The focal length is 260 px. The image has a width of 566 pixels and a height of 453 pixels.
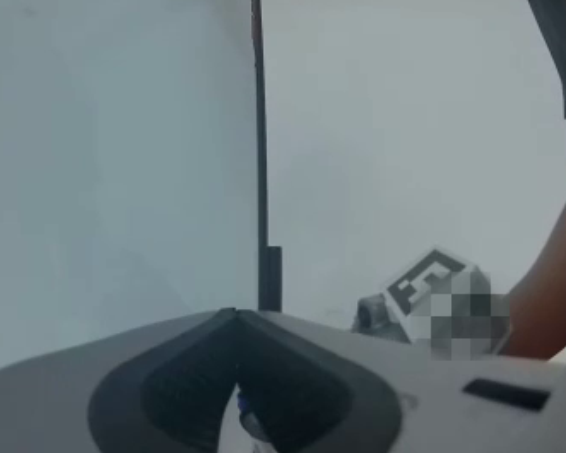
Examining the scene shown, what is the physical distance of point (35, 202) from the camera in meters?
0.08

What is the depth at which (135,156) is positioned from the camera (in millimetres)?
133

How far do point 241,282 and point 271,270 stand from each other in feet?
0.17

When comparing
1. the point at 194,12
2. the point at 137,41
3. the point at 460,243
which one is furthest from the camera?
the point at 460,243

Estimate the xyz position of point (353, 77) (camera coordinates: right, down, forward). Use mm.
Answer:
(286, -555, 884)

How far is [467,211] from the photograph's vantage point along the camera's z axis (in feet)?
2.49

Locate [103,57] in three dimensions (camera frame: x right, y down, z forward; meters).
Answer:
(-0.100, -0.094, 0.103)

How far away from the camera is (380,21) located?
2.868 feet

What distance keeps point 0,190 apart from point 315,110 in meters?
0.97

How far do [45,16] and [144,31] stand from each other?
76 mm

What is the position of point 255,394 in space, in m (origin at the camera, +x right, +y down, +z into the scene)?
(-0.009, 0.072, 0.103)

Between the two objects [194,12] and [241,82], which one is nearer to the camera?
[194,12]

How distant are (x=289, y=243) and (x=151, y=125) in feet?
2.48

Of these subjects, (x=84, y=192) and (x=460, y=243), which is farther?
(x=460, y=243)

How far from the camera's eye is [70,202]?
0.10 metres

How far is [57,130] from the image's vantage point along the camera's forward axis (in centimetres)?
8.5

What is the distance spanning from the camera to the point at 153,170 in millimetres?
147

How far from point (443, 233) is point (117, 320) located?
877mm

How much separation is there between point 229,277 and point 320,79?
941mm

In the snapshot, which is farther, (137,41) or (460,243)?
(460,243)

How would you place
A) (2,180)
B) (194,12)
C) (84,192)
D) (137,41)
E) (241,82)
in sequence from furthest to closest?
(241,82)
(194,12)
(137,41)
(84,192)
(2,180)

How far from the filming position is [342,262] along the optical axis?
2.744 ft

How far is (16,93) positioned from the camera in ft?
0.21
